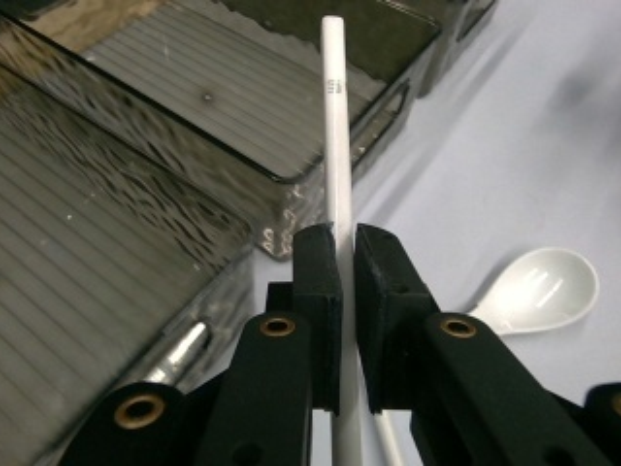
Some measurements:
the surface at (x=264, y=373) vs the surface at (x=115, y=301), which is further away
The surface at (x=115, y=301).
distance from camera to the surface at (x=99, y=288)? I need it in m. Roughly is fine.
~0.23 m.
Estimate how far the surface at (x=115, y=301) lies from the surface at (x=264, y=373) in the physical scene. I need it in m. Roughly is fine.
~0.19 m.
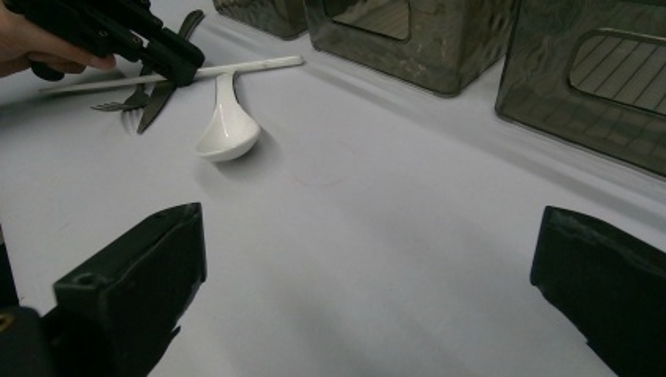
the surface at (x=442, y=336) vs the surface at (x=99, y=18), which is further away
The surface at (x=99, y=18).
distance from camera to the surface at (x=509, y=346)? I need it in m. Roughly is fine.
~0.13 m.
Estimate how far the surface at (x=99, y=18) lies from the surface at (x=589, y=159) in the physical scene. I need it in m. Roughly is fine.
~0.34 m.
